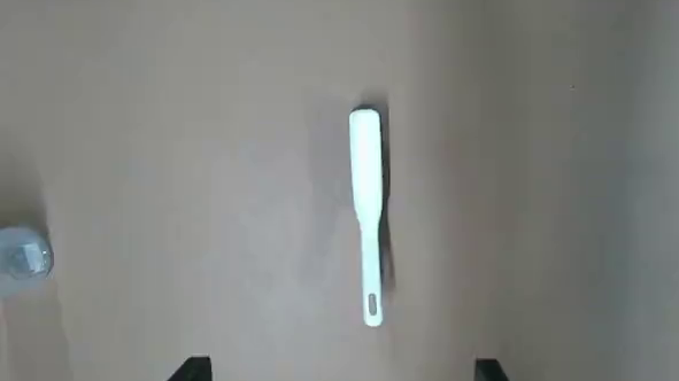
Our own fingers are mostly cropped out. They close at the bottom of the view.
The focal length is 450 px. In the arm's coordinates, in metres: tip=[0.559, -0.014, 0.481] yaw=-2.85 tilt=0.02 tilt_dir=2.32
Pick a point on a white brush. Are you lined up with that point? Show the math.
White brush: at (368, 204)
Going straight down, the gripper lands at: (366, 213)
Error right in the picture ~ 0.002 m
Error up in the picture ~ 0.011 m
Picture right, in the arm's axes = (cos(yaw), sin(yaw)) = (cos(-2.85), sin(-2.85)) = (-0.958, -0.287)
Picture up, in the arm's axes = (-sin(yaw), cos(yaw)) = (0.287, -0.958)
Move = error right * picture right + error up * picture up = 0.002 * (-0.958, -0.287) + 0.011 * (0.287, -0.958) = (0.001, -0.011) m
Target = tip + move = (0.559, -0.014) + (0.001, -0.011) = (0.560, -0.025) m
Distance to move = sqrt(0.001**2 + (-0.011)**2) = 0.011 m
Lined up (within 0.02 m)? 0.011 < 0.02, so yes
